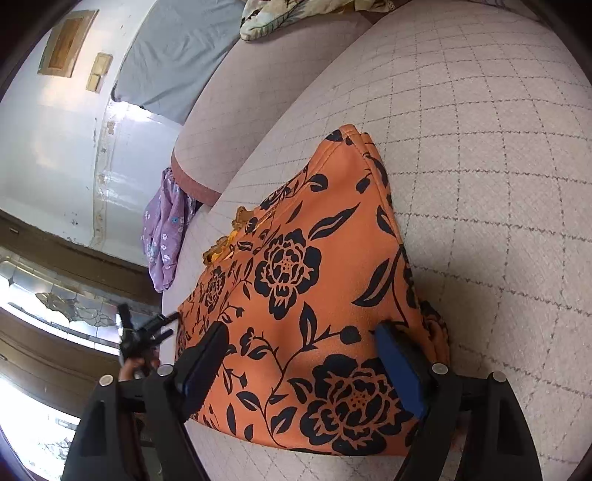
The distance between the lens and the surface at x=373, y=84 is 204mm.
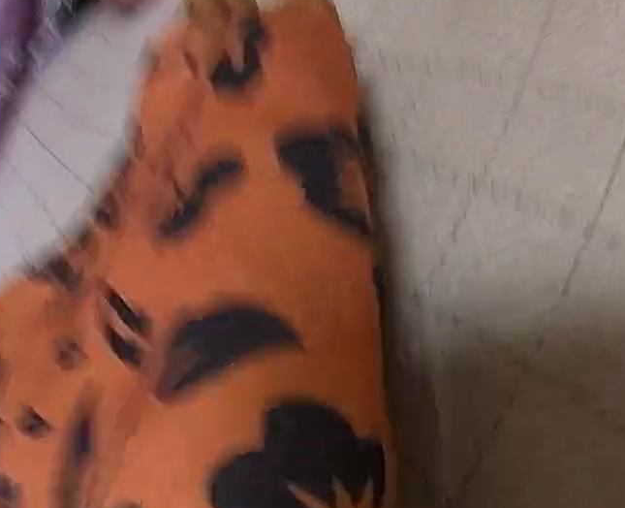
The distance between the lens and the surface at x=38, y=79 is 504mm.
